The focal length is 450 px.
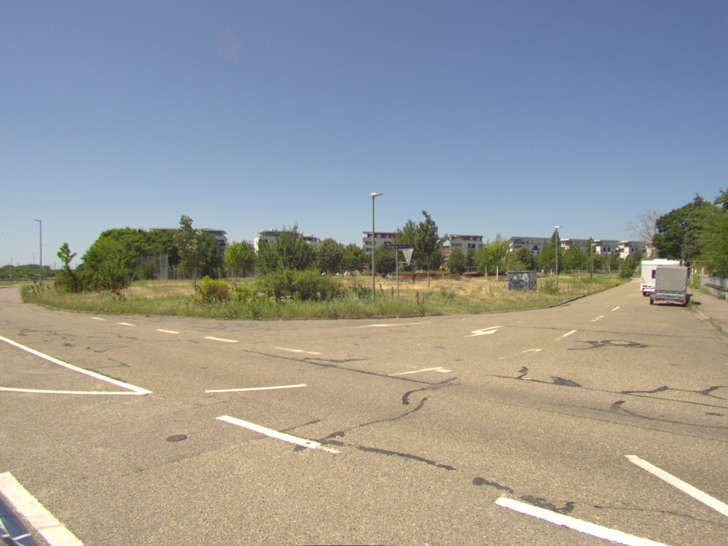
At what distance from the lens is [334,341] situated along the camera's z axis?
12.2m

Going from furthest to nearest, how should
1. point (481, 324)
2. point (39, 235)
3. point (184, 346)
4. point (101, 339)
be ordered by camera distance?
1. point (39, 235)
2. point (481, 324)
3. point (101, 339)
4. point (184, 346)

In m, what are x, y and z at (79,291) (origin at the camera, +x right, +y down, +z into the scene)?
(-21.17, 1.34, 32.88)

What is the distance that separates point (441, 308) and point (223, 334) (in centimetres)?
1270

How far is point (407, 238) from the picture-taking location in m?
53.3

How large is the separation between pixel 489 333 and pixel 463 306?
39.3ft

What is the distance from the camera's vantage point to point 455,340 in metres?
12.1

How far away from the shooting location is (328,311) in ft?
60.4

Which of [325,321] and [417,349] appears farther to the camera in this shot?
[325,321]

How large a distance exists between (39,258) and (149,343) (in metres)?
51.2

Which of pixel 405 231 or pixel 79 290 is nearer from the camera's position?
pixel 79 290

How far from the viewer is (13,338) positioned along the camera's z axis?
12600 mm

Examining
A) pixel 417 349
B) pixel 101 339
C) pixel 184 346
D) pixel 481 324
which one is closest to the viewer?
pixel 417 349

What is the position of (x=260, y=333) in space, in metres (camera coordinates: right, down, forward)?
(-3.28, 1.88, 14.31)

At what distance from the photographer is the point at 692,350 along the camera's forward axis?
33.2 ft

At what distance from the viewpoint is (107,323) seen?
17.5 meters

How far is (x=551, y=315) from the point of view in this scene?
20387 millimetres

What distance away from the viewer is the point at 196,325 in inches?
673

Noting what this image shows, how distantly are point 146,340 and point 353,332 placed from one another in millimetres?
6130

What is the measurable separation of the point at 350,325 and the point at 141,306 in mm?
12389

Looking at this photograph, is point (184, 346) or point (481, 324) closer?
point (184, 346)

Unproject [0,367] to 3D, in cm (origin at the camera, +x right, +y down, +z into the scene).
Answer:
(-681, 171, 822)

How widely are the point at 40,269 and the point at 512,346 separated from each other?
2287 inches
